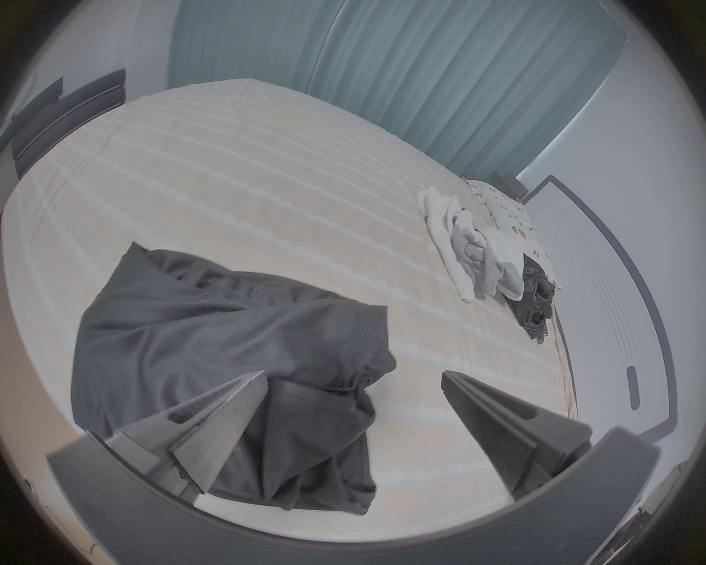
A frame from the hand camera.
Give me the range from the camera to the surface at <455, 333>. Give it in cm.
28.5 centimetres.
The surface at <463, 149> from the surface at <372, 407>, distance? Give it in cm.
168.7 centimetres.
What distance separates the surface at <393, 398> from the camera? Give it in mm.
195 millimetres.
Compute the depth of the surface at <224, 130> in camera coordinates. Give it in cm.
32.4 centimetres.
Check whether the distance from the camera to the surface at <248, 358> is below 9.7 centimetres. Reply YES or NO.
NO.
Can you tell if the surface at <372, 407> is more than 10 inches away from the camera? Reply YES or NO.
NO.
